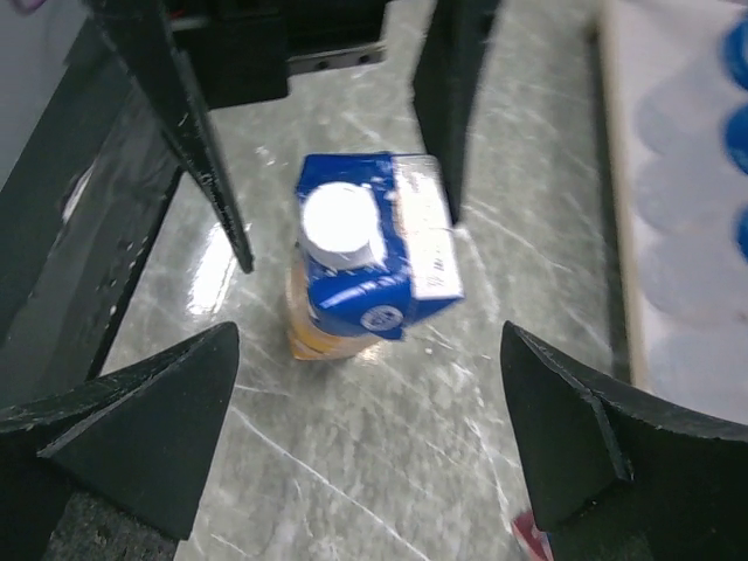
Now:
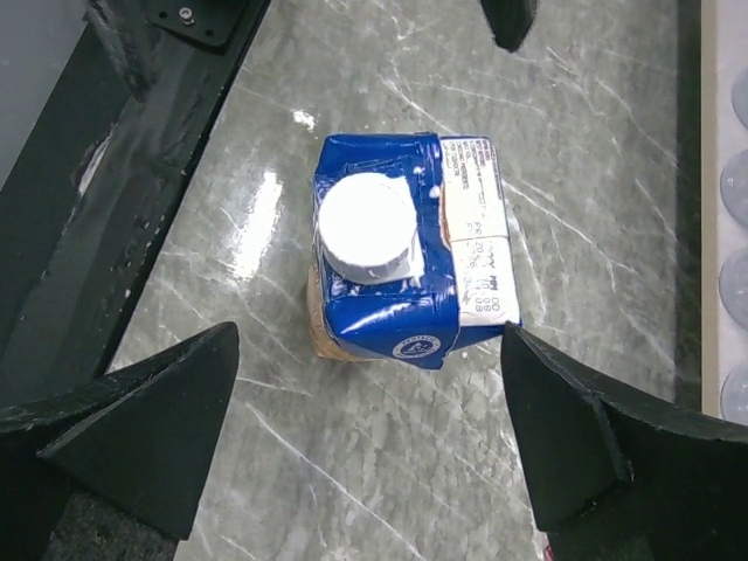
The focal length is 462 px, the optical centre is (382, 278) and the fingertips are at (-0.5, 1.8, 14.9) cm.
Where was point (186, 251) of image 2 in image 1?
[168, 269]
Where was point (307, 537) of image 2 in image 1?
[295, 528]
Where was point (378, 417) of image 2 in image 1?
[354, 412]
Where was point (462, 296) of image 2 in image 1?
[416, 275]
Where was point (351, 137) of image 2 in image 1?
[323, 156]
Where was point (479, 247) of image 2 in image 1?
[428, 237]
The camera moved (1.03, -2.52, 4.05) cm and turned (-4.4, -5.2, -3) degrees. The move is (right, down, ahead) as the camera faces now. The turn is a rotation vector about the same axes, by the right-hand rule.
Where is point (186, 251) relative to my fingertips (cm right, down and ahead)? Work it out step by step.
Same point in image 1: (168, 269)
Lens distortion: small
Without the rotation = (168, 269) rotated by (4.4, 5.2, 3) degrees = (218, 225)
Parallax in x = 218 - 186 = 32 px
Pixels from centre = 218 - 382 = -164 px
Depth = (focal length × move right - pixels from centre × move ahead) / parallax = (462 × 1.03 - (-164) × 4.05) / 32 = (475.86 - (-664.2)) / 32 = 1140.06 / 32 = 35.6 cm
Right of the camera = (x - centre x) × depth / focal length = (186 - 382) × 35.6 / 462 = -15.1 cm
Down from the camera = (y - centre y) × depth / focal length = (251 - 278) × 35.6 / 462 = -2.1 cm
Offset = (right, down, depth) - fingertips = (-15.1, -2.1, 35.6) - (-0.5, 1.8, 14.9) = (-14.6, -3.9, 20.7) cm
Would the fingertips close on that exact spot? no
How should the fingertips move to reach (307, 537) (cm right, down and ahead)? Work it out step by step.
Same point in image 1: (295, 528)
Lens distortion: small
Without the rotation = (295, 528) rotated by (4.4, 5.2, 3) degrees = (329, 477)
Parallax in y = 477 - 537 = -60 px
Pixels from centre = 477 - 278 = 199 px
Depth = (focal length × move down - pixels from centre × move ahead) / parallax = (462 × (-2.52) - 199 × 4.05) / (-60) = (-1164.24 - 805.95) / (-60) = -1970.19 / (-60) = 32.8 cm
Right of the camera ≈ -5.4 cm
Down from the camera ≈ 18.6 cm
Offset = (right, down, depth) - fingertips = (-5.4, 18.6, 32.8) - (-0.5, 1.8, 14.9) = (-4.9, 16.8, 17.9) cm
Would the fingertips close on that exact spot? no
